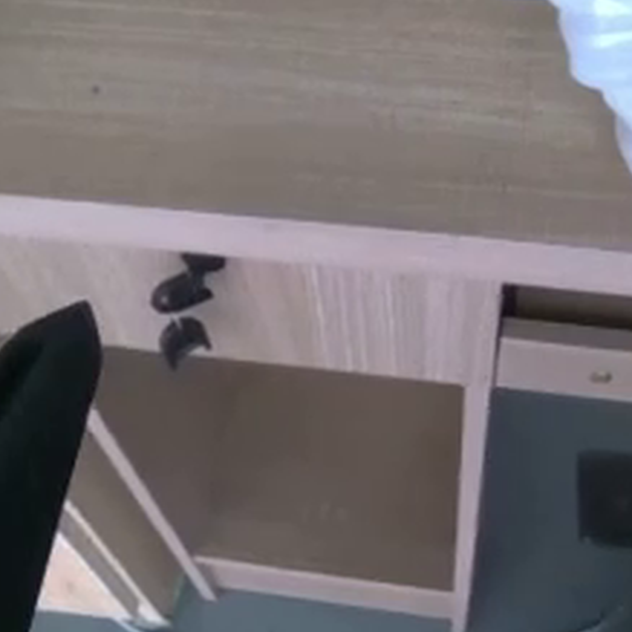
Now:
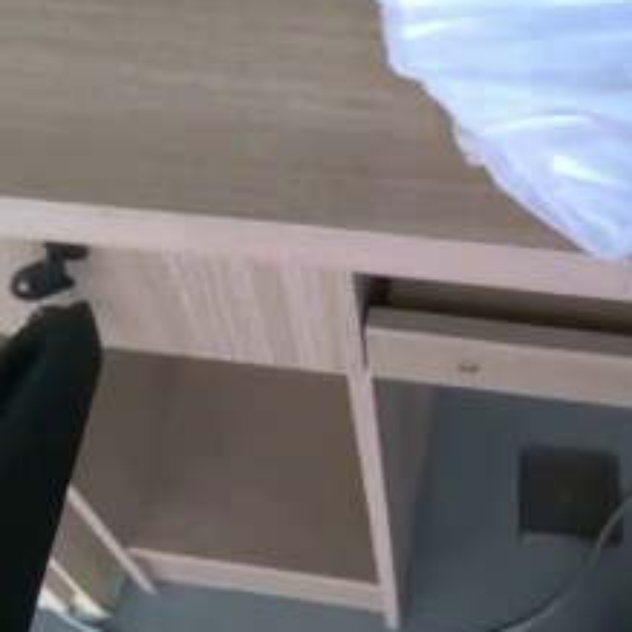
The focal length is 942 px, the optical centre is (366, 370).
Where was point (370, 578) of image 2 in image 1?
[443, 586]
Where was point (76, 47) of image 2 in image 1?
[211, 54]
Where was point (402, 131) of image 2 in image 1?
[560, 141]
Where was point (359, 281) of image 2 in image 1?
[503, 292]
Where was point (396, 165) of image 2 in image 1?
[557, 176]
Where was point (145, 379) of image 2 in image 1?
[210, 386]
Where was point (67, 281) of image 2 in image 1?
[206, 293]
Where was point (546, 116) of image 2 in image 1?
out of view
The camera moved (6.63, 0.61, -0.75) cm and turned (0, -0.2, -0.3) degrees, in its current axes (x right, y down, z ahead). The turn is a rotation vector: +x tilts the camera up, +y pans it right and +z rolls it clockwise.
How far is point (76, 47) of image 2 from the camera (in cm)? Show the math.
In image 1: (211, 54)
Lens distortion: small
Without the rotation = (211, 54) rotated by (0, 0.2, 0.3) degrees = (216, 53)
Disparity in x = 216 - 76 = 140 px
Pixels from centre = 216 - 366 = -150 px
Depth = (focal length * move right - pixels from centre * move ahead) / disparity = (942 * 6.63 - (-150) * (-0.75)) / 140 = (6245.46 - 112.5) / 140 = 6132.96 / 140 = 43.8 cm
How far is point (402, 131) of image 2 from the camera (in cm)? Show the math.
In image 1: (560, 141)
Lens distortion: small
Without the rotation = (560, 141) rotated by (0, 0.2, 0.3) degrees = (565, 142)
Disparity in x = 565 - 402 = 163 px
Pixels from centre = 565 - 366 = 199 px
Depth = (focal length * move right - pixels from centre * move ahead) / disparity = (942 * 6.63 - 199 * (-0.75)) / 163 = (6245.46 - (-149.25)) / 163 = 6394.71 / 163 = 39.2 cm
